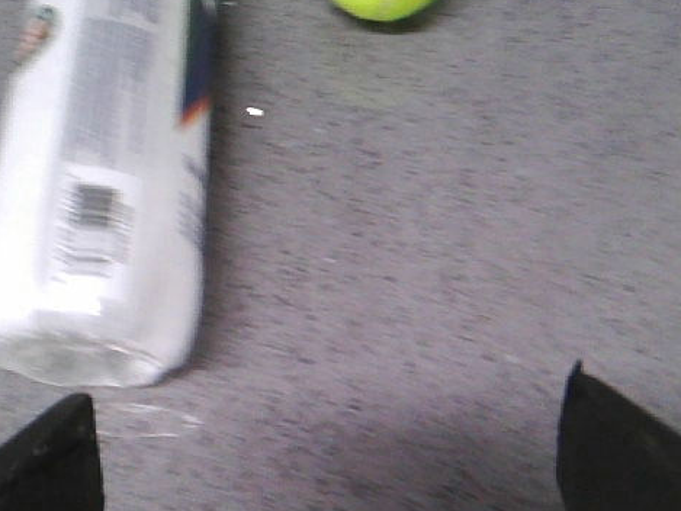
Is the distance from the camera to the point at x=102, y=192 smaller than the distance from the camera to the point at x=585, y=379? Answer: no
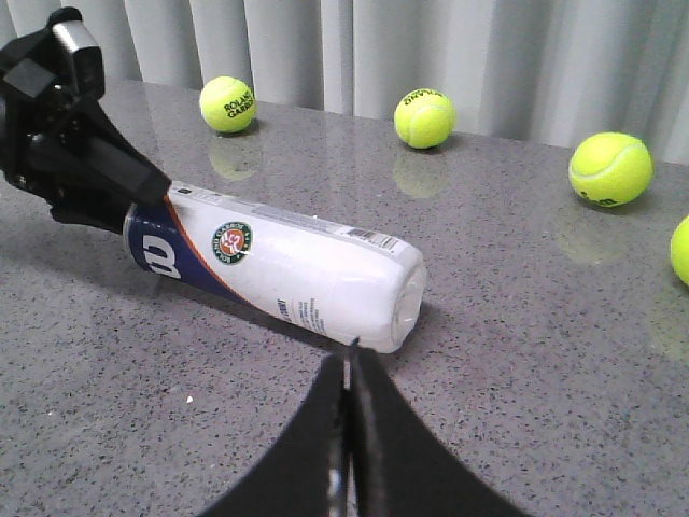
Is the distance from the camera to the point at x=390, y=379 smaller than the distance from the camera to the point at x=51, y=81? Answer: yes
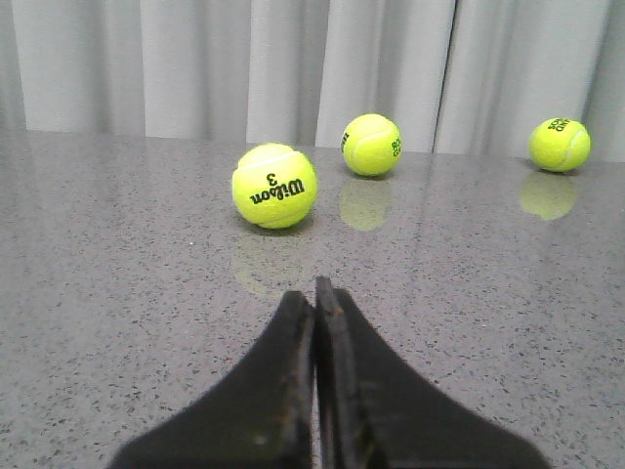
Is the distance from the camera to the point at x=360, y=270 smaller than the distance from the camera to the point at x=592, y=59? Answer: yes
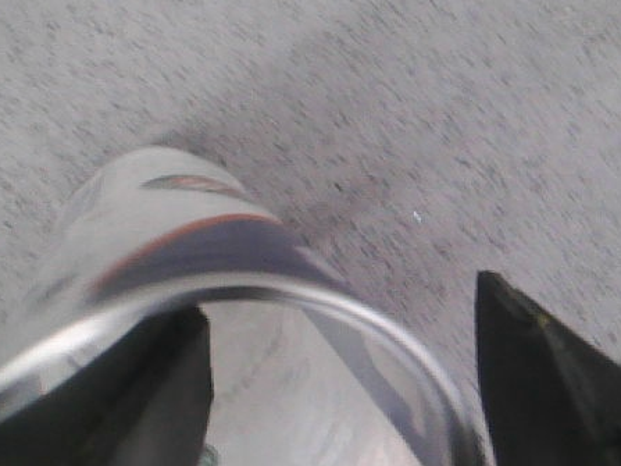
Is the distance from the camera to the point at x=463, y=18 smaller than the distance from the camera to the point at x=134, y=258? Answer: no
